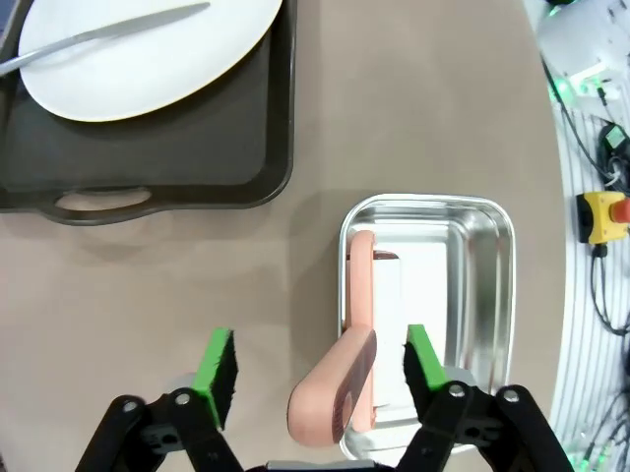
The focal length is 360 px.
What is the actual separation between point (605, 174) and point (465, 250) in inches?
17.15

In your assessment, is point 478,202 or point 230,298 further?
point 230,298

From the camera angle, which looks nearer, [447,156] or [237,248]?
[237,248]

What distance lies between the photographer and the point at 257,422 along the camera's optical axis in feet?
0.840

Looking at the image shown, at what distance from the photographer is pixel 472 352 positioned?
26.4cm

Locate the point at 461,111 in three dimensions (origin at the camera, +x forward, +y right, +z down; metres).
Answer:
(0.283, 0.130, -0.115)

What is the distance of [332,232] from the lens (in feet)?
0.874

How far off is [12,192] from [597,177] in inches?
31.30

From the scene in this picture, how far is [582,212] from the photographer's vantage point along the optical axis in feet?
1.486

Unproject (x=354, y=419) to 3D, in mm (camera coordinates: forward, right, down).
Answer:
(216, 27, 118)

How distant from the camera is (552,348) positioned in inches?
11.46

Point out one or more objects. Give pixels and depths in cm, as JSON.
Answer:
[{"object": "raised pink handle", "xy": [341, 388], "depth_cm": 12.0}]

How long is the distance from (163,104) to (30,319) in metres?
0.214

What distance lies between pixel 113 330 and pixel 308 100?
0.779 feet

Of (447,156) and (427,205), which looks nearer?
(427,205)

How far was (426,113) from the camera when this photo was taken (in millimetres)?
279

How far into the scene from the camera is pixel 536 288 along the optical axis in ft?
0.948

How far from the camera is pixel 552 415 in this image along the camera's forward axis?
1.483 feet
